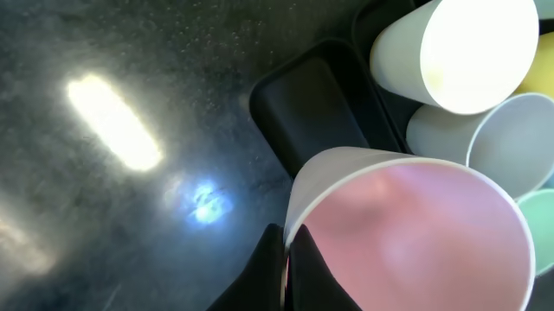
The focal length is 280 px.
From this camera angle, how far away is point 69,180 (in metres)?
0.219

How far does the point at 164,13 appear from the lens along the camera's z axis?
0.206 m

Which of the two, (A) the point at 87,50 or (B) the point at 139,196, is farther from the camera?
(B) the point at 139,196

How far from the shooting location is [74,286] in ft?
0.781

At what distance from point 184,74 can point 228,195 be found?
106mm

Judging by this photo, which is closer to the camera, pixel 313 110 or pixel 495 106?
pixel 495 106

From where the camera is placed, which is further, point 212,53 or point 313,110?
point 313,110

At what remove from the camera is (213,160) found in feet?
0.778

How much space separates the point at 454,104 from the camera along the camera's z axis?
16.6 centimetres

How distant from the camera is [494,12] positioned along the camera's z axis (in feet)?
0.513

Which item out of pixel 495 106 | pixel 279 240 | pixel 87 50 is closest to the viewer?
pixel 279 240

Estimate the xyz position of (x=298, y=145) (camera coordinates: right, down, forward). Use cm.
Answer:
(2.4, -0.9, 24.8)

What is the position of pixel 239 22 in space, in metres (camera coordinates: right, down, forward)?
(-0.024, -0.104, 0.217)

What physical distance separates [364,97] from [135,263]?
24.8 centimetres

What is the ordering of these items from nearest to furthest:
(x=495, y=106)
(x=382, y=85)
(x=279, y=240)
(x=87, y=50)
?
(x=279, y=240), (x=495, y=106), (x=87, y=50), (x=382, y=85)

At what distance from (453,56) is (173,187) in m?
0.220

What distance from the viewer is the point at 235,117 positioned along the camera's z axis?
232mm

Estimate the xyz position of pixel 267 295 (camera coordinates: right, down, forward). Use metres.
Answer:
(-0.001, 0.031, 0.062)

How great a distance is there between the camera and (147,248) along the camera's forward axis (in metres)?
0.243

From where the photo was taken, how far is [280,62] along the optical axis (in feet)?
0.753

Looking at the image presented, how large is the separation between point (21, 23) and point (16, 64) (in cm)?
2.8

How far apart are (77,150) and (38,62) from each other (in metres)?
0.067

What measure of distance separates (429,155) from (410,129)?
3.5 centimetres
